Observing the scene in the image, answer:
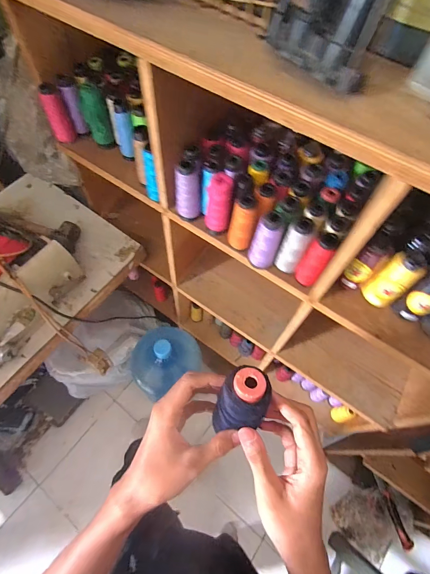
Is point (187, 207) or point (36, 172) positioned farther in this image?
point (36, 172)

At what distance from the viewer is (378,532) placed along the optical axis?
1.11 m

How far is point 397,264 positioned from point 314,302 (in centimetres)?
14.0

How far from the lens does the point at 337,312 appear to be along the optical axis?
52.5cm

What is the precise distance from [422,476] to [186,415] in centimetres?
98.2

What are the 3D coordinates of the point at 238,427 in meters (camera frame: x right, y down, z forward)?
(0.023, 0.138, 0.293)

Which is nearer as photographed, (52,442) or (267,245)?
(267,245)

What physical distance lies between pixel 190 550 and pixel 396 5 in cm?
81.7

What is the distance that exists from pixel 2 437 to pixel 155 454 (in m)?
1.26

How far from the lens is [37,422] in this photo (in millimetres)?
1240

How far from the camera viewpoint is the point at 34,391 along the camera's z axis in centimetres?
122.0

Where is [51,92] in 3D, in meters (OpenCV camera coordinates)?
(-0.328, -0.389, 0.599)

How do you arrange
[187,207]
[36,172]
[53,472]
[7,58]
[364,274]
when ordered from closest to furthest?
1. [364,274]
2. [187,207]
3. [7,58]
4. [36,172]
5. [53,472]

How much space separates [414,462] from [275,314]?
0.65 m

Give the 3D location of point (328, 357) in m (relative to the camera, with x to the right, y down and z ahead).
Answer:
(0.307, 0.191, 0.807)

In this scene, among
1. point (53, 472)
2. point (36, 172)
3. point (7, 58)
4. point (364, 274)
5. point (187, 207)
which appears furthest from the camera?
point (53, 472)

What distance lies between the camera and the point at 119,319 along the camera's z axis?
1222 mm

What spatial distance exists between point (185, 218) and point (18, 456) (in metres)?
1.24

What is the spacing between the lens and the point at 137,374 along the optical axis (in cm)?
114.3

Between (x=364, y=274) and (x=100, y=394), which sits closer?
(x=364, y=274)

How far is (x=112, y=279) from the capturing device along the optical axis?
822mm

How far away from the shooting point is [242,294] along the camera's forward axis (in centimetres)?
87.2

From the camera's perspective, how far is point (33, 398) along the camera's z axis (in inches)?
48.25
